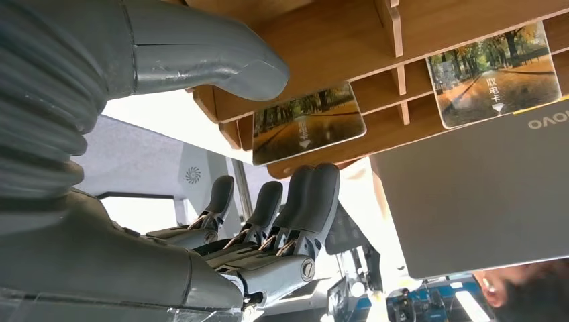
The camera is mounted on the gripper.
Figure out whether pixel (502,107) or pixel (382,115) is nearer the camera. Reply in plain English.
Measured from the camera, the closer of pixel (382,115) and pixel (502,107) is pixel (502,107).
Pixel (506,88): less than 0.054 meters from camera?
no
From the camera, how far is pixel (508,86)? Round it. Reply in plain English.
Along the camera's viewing axis, pixel (508,86) is 0.11 meters out.
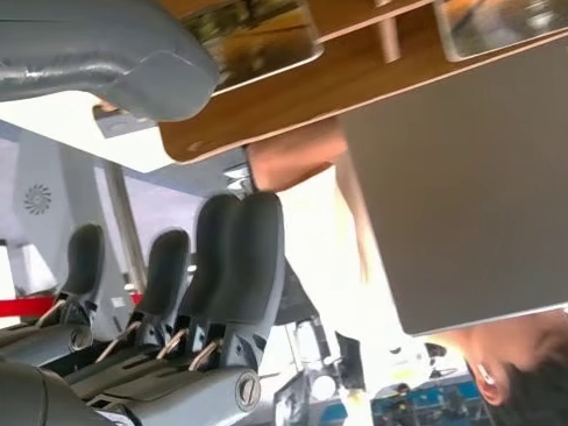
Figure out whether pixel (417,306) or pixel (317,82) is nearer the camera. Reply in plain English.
Measured from the camera, the closer of pixel (317,82) and pixel (417,306) is pixel (317,82).
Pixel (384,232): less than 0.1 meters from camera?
no
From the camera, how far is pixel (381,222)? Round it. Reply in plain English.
Along the camera's viewing axis, pixel (381,222) is 0.26 meters out.
